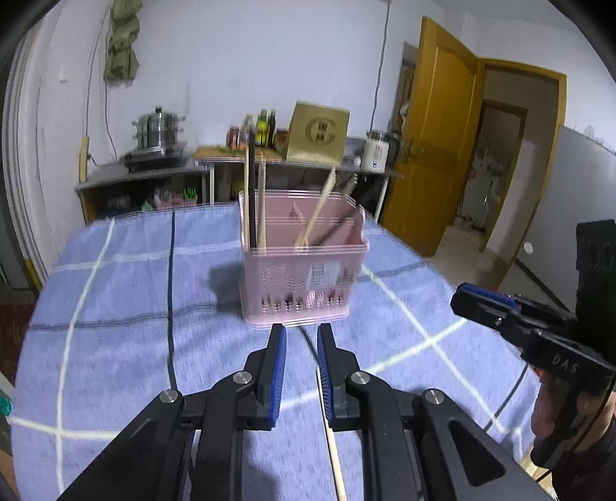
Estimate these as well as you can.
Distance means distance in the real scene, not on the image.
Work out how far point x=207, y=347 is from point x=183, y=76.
1593mm
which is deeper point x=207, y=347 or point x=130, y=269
point x=130, y=269
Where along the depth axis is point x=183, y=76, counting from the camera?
1067mm
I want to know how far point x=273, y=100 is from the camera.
1351mm
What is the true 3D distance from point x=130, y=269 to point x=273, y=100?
1438mm
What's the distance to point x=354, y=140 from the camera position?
1433mm
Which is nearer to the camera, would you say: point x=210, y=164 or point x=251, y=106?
point x=210, y=164
